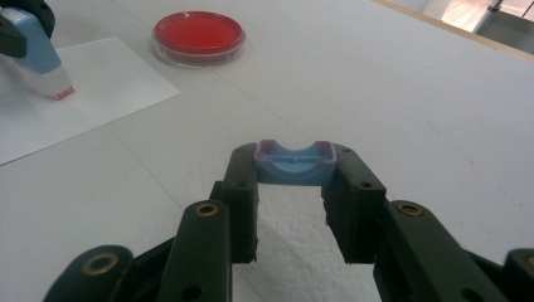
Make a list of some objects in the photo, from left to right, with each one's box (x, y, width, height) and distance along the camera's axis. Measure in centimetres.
- white paper sheet: [0, 38, 180, 127]; 20.0 cm
- red petri dish: [154, 11, 92, 54]; 23.0 cm

